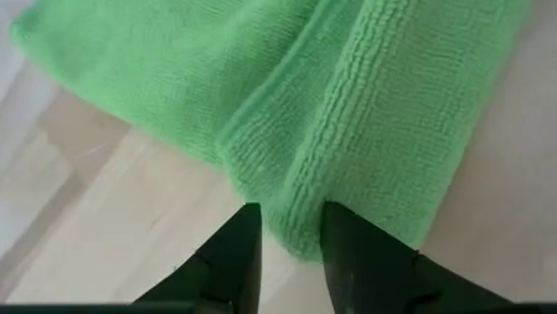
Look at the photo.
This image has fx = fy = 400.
[request] distance from camera to the point at (29, 101), in centimeters?
[reply] Roughly 19.7 cm from the viewpoint.
[request] Could you estimate how far the point at (403, 200) is from the camera, in centimeters?
[reply] The depth is 11.9 cm.
[request] In terms of distance to the camera, which is greater: the point at (251, 278) or the point at (424, 247)?
[reply] My answer is the point at (424, 247).
[request] Quick one: the point at (350, 222) nearer the lens than the point at (316, 242)? Answer yes or no.
[reply] Yes.
[request] Tell me how far into the scene the point at (490, 60) sits, measured from the camera. Use centimeters.
[reply] I'd estimate 12.0 cm.
[request] Quick check: how far is the point at (29, 101) from the point at (251, 278), in centimeters?
[reply] Around 18.1 cm.
[request] For the log: distance between the point at (490, 60) and the point at (403, 200), in centimeters?
[reply] It's about 4.8 cm.
[request] Please estimate how far the point at (350, 222) lies from the point at (424, 247). Use centimeters.
[reply] The distance is about 5.2 cm.
